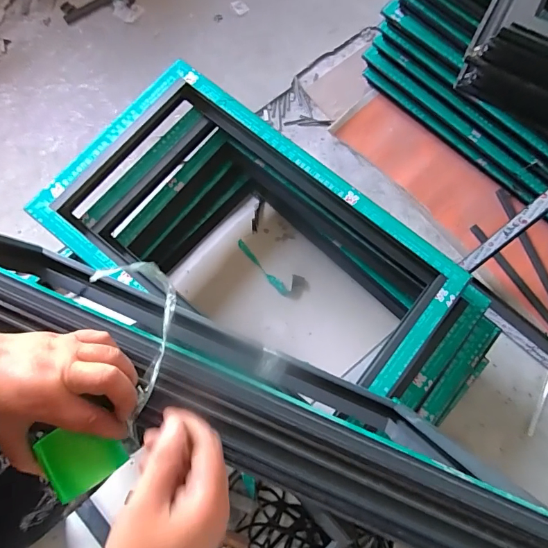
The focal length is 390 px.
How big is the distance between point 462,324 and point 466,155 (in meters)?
0.718

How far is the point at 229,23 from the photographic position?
5.213 ft

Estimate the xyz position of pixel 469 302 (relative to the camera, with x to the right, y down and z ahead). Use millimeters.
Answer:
(512, 74, 1032)

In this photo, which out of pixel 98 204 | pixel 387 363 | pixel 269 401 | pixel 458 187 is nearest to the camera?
pixel 269 401

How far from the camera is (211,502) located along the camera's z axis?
0.845ft

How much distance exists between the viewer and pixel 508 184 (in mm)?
1387

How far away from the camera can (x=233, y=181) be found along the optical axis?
127.2 centimetres

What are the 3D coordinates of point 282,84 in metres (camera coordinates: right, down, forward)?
(0.034, -0.745, 1.545)

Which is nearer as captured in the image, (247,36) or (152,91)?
(152,91)

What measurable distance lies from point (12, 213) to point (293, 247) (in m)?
1.003

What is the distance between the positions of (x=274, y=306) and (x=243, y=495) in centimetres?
60.8

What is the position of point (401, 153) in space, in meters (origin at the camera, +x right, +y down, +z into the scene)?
(0.475, -0.449, 1.467)

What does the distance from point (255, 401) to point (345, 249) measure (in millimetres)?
933

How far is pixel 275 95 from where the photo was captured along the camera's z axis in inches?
61.31

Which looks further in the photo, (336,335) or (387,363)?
(336,335)

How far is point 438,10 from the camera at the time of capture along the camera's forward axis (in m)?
1.110

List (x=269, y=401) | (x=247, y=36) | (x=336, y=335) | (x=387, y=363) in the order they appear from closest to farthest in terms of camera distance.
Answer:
(x=269, y=401)
(x=387, y=363)
(x=336, y=335)
(x=247, y=36)

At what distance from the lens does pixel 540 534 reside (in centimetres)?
34.8

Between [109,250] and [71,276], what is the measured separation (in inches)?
7.10

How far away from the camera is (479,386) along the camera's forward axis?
1.357 m

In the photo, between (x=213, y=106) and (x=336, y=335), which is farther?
(x=336, y=335)

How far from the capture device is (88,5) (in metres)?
1.596

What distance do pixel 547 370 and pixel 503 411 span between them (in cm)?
19.9
